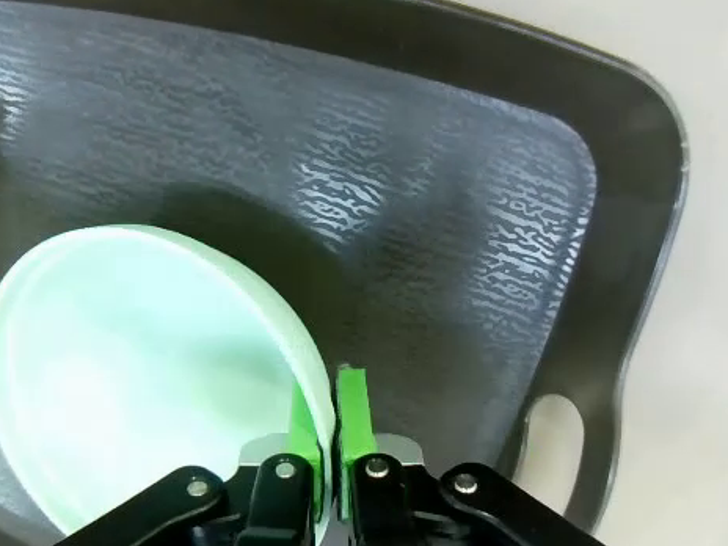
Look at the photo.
Q1. i need the depth for the spot at pixel (350,5)
Answer in m. Leave out the unit.
A1. 0.143

Q2. Along the viewing direction, how far away is the spot at pixel (404,495) (m)? Leave out the unit.
A2. 0.099

Q3. Quick one: depth of the spot at pixel (33,457) (m)? Leave out the unit.
A3. 0.159

Q4. Say how far the spot at pixel (443,540) is from the spot at pixel (436,405). Answer in m. Leave out the unit.
A4. 0.091

Q5. What is the depth value of the spot at pixel (443,540) (m)? Leave out the unit.
A5. 0.102

Q6. How far off is the spot at pixel (217,162) from the spot at pixel (537,361) (m)? Leave out the unit.
A6. 0.124

Q7. In this picture, how far from the camera is the spot at pixel (217,162) (m)? Leave out the unit.
A7. 0.175

